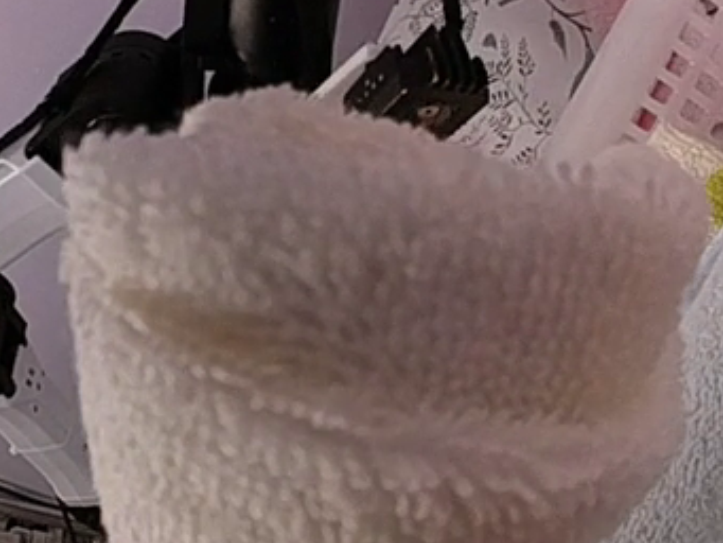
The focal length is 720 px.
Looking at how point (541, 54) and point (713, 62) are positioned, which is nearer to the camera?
point (713, 62)

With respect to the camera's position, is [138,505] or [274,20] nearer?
[138,505]

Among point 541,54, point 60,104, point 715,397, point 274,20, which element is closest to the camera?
point 715,397

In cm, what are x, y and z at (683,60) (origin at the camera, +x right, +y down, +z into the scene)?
(10.3, -6.6, 20.8)

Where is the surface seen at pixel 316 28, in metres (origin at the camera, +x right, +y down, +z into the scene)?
(-0.019, -0.105, 0.302)

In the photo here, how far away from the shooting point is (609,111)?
218mm

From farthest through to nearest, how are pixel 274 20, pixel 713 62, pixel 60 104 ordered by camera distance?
1. pixel 60 104
2. pixel 274 20
3. pixel 713 62

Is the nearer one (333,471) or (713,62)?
(333,471)

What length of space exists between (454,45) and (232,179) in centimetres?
19.3

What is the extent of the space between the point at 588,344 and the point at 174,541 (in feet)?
0.133

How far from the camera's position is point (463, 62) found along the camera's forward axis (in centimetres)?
23.2

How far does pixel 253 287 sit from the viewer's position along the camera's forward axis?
0.182 ft

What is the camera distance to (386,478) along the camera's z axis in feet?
0.179

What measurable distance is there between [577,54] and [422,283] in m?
0.390

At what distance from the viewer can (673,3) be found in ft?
0.659

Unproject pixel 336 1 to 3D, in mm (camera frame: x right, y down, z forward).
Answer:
(-10, -118, 302)

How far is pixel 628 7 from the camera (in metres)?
0.212

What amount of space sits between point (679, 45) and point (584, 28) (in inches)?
8.45

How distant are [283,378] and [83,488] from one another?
2.045ft

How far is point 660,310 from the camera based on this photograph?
0.217ft

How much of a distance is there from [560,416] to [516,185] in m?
0.022

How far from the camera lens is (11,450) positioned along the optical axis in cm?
87.9

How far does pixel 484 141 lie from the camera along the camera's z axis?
47.4 cm
